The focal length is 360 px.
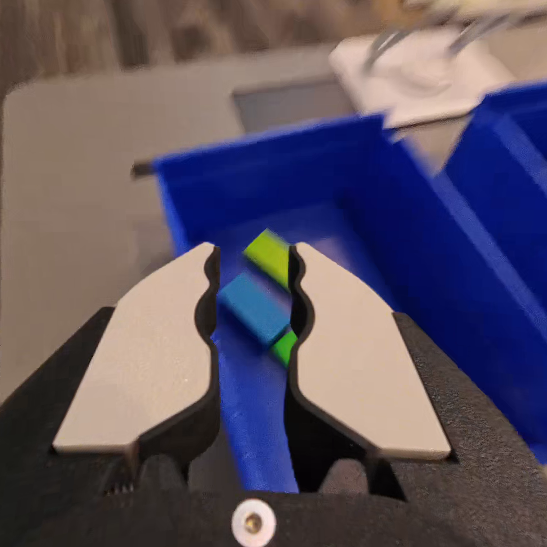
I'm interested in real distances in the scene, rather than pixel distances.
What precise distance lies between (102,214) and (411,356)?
361mm

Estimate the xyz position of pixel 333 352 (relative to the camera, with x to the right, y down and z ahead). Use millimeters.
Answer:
(13, 18, 83)

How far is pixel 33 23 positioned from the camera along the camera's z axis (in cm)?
166.6

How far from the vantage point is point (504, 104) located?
0.374 meters

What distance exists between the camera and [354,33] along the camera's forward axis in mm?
1829

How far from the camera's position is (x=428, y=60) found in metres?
0.523

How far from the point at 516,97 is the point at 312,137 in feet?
0.737

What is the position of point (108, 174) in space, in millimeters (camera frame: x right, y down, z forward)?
(-184, -111, 391)

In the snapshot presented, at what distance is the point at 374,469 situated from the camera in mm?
65

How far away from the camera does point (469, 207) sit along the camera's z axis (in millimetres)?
396

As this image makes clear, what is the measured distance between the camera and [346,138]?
1.092ft

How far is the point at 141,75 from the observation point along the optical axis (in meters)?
0.470

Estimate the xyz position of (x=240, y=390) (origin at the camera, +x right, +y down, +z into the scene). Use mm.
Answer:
(-29, 97, 301)

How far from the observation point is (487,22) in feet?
1.593

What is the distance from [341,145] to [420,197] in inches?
3.40
